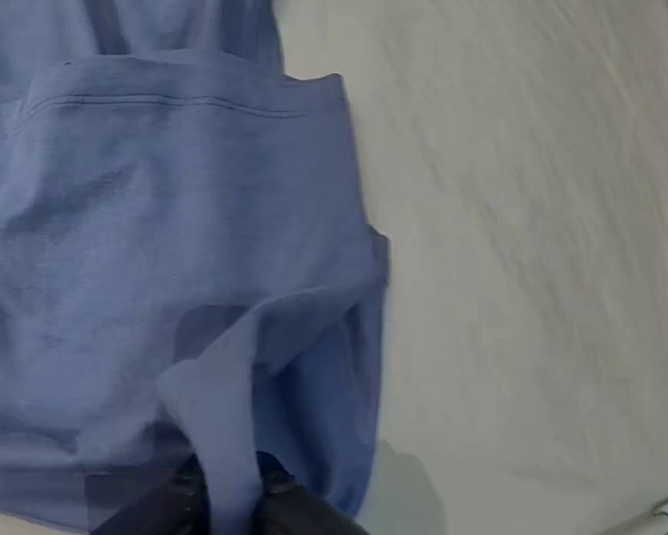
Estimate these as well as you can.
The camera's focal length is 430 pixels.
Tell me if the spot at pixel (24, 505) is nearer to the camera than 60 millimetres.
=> Nope.
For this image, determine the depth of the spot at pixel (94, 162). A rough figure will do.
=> About 138 millimetres.
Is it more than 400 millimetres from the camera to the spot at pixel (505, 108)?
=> Nope.
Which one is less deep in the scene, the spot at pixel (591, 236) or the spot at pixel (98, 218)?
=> The spot at pixel (98, 218).
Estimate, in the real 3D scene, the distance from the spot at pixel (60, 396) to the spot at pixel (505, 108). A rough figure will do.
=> About 232 millimetres.
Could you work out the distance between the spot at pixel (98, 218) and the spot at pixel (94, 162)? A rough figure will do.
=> About 22 millimetres.
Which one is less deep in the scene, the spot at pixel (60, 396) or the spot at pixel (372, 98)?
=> The spot at pixel (60, 396).
